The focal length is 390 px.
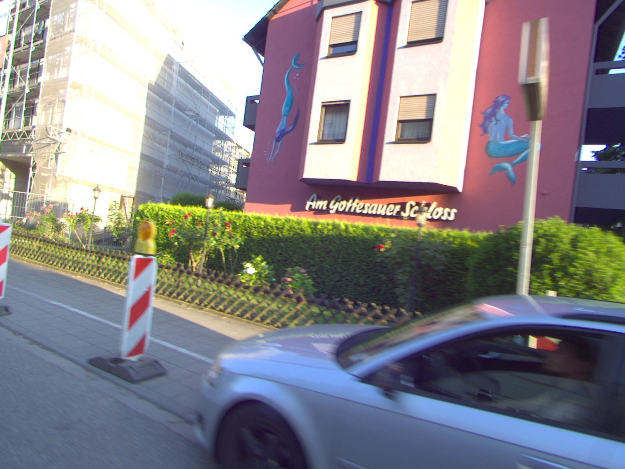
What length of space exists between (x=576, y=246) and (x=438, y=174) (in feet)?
18.3

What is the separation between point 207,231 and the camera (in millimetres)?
10426

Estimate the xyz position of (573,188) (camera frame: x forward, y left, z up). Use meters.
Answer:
(10.63, -7.10, 1.19)

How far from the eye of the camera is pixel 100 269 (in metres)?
9.27

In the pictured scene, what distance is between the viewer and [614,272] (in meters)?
5.25

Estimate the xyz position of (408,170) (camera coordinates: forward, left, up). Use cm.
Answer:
(1126, -276, 176)

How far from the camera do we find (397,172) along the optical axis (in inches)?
450

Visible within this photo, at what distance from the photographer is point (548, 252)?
569cm

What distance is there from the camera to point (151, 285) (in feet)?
13.4

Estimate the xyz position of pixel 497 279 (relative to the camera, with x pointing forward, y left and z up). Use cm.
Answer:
(607, -290, -67)

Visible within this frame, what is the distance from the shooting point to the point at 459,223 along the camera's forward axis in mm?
11708

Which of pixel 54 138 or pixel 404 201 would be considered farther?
pixel 54 138

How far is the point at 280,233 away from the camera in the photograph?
10253 mm

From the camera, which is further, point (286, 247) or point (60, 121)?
point (60, 121)

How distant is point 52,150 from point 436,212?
16.2 metres

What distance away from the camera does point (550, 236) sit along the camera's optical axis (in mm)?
5856

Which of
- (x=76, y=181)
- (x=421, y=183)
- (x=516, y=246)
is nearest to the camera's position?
(x=516, y=246)

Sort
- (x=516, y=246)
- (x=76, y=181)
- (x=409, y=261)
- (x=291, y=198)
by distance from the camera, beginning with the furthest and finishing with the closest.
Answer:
(x=76, y=181) > (x=291, y=198) > (x=409, y=261) > (x=516, y=246)

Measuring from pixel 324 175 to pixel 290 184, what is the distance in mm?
2494

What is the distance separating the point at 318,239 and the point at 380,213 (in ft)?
12.7

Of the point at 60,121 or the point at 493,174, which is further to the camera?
the point at 60,121

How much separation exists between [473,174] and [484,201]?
2.71 ft

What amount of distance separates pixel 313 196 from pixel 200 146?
18.5 m
